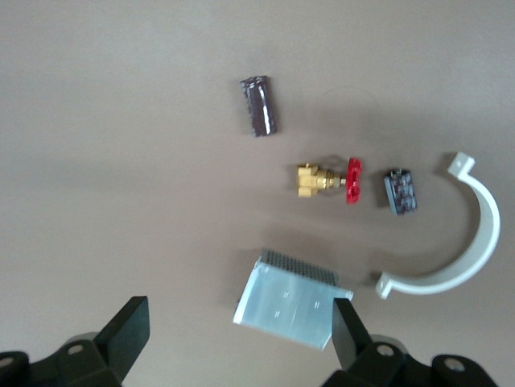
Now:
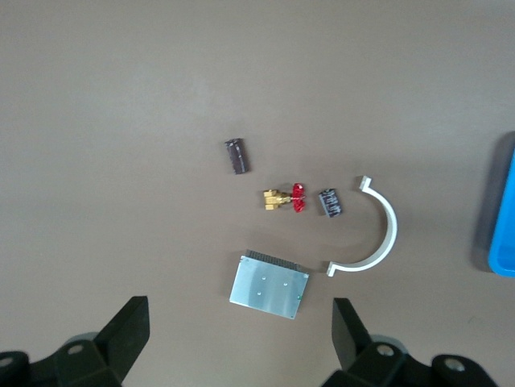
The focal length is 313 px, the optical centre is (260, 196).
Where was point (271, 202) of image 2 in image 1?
[308, 185]
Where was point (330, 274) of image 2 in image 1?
[383, 294]
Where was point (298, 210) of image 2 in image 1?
[347, 200]
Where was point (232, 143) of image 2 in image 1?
[253, 83]
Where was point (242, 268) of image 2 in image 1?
[256, 278]
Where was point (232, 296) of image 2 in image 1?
[238, 313]
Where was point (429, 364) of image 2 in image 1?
on the gripper
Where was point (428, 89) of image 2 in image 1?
out of view
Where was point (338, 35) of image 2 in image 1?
out of view
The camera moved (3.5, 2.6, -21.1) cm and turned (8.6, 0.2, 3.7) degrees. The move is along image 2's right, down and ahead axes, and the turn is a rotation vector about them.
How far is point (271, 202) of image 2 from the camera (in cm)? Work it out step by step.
Same point in image 1: (308, 185)
Lens distortion: small
Corrected for the turn = (308, 185) rotated by (-8.6, -0.2, -3.7) degrees = (308, 229)
Disparity in x = 308 − 271 = 37 px
Pixels from centre = 308 − 260 = 48 px
Depth = (focal length × move right − pixels from centre × move ahead) ÷ disparity = (313 × 3.5 − 48 × (-21.1)) ÷ 37 = (1095.5 − (-1012.8)) ÷ 37 = 2108.3 ÷ 37 = 57.0 cm
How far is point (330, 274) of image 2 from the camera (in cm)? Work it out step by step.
Same point in image 1: (383, 294)
Lens distortion: small
Corrected for the turn = (383, 294) rotated by (-8.6, -0.2, -3.7) degrees = (397, 339)
Disparity in x = 397 − 330 = 67 px
Pixels from centre = 397 − 260 = 137 px
Depth = (focal length × move right − pixels from centre × move ahead) ÷ disparity = (313 × 3.5 − 137 × (-21.1)) ÷ 67 = (1095.5 − (-2890.7)) ÷ 67 = 3986.2 ÷ 67 = 59.5 cm
